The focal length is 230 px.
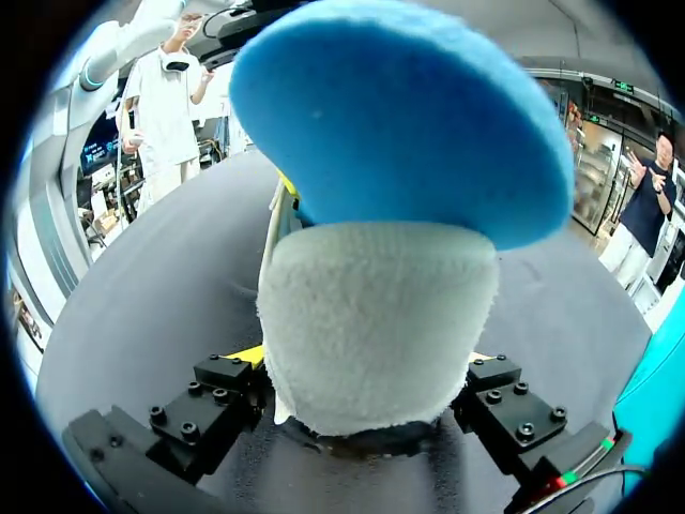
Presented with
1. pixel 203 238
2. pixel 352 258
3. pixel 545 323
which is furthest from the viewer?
pixel 203 238

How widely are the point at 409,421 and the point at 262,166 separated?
2.020ft

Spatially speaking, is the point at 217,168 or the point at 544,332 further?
the point at 217,168

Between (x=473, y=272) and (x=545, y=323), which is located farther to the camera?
(x=545, y=323)

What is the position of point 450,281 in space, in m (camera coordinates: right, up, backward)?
(0.022, -0.004, -0.051)

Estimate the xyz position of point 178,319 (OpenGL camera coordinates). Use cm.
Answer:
(-14.8, -4.6, -13.6)

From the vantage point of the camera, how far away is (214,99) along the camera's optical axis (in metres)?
2.142

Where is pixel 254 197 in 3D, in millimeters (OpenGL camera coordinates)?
(-176, 111, -337)

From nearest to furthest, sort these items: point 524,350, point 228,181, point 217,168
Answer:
point 524,350 < point 228,181 < point 217,168

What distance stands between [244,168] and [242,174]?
0.203 feet

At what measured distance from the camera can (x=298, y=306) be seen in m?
0.054

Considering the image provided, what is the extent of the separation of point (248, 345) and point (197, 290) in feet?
0.278

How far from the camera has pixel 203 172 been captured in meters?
0.512

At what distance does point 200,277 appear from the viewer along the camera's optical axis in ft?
0.581

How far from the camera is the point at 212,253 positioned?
0.209 meters

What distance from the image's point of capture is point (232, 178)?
438mm

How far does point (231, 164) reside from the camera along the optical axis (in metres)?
0.574

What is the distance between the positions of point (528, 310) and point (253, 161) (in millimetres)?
738

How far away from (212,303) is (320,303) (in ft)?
0.508

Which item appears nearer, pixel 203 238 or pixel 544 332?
pixel 544 332

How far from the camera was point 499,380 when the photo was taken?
0.200 feet

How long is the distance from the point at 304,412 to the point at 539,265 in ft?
1.049

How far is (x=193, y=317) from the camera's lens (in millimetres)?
141
